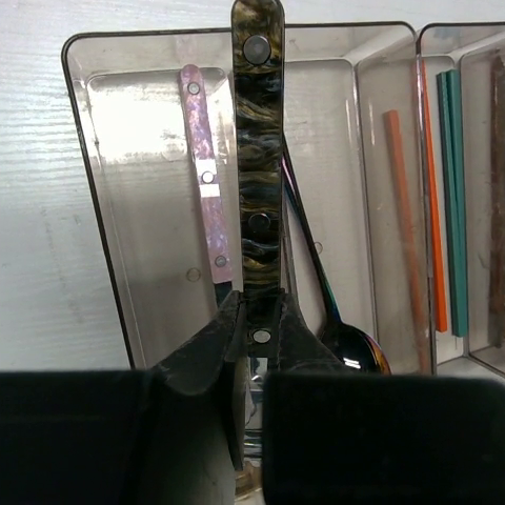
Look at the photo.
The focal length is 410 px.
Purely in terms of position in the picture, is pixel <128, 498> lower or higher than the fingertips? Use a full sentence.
In the picture, pixel <128, 498> appears lower than the fingertips.

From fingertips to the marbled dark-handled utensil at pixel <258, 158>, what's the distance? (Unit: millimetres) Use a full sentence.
The marbled dark-handled utensil at pixel <258, 158> is located 60 millimeters from the end effector's fingertips.

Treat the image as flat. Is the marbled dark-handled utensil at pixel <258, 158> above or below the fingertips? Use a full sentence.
The marbled dark-handled utensil at pixel <258, 158> appears above the fingertips in the image.

